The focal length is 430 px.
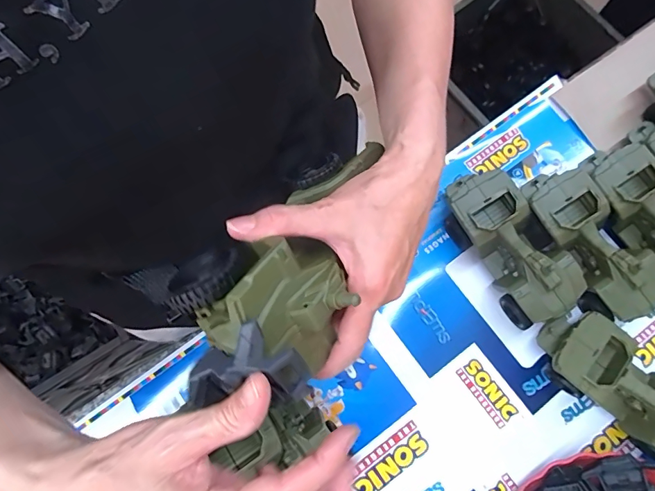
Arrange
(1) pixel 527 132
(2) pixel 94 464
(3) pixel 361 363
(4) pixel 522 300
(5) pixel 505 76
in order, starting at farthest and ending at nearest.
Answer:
1. (5) pixel 505 76
2. (1) pixel 527 132
3. (3) pixel 361 363
4. (4) pixel 522 300
5. (2) pixel 94 464

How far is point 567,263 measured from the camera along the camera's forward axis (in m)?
0.450

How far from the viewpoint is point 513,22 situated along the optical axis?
3.792ft

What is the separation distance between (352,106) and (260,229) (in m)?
0.217

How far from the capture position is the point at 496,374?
1.615 feet

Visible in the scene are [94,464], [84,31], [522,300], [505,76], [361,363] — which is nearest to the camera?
[84,31]

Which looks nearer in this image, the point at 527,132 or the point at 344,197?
the point at 344,197

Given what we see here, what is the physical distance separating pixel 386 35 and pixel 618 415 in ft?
1.512

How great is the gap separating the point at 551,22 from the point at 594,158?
82.0 centimetres

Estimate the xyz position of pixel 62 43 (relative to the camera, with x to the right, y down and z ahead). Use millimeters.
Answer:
(-90, -69, 156)

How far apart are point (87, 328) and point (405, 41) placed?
1.012 m

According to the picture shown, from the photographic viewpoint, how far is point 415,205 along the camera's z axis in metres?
0.256

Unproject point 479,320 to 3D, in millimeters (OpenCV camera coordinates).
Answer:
(184, 91, 511)

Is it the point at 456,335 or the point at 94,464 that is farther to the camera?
the point at 456,335

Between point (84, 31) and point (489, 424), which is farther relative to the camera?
point (489, 424)

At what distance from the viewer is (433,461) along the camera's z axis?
474 millimetres

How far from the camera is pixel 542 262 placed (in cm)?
43.7

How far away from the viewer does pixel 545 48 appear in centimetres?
111.6

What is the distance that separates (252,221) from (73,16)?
0.118 meters

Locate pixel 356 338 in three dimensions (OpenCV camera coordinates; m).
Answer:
(0.017, 0.054, 0.254)

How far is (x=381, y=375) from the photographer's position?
50.0 centimetres

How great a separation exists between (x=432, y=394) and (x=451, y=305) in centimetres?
10.6

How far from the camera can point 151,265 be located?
294 millimetres
